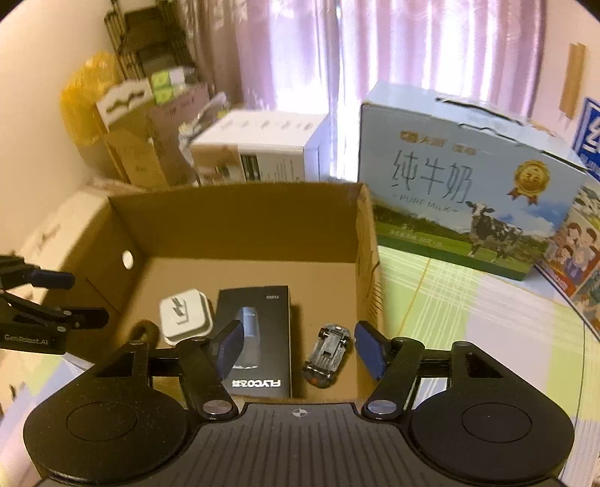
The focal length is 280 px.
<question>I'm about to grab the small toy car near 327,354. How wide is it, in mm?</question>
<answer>I'd estimate 32 mm.</answer>
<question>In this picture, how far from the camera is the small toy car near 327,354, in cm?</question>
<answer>Depth: 26 cm.</answer>
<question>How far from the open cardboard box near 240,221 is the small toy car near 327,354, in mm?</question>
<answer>About 177 mm apart.</answer>
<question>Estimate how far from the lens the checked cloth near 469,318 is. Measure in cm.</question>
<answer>Roughly 29 cm from the viewpoint.</answer>
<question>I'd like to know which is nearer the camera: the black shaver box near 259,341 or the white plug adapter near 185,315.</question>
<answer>Going with the black shaver box.</answer>
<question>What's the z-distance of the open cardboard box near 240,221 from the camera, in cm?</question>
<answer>Estimated at 32 cm.</answer>
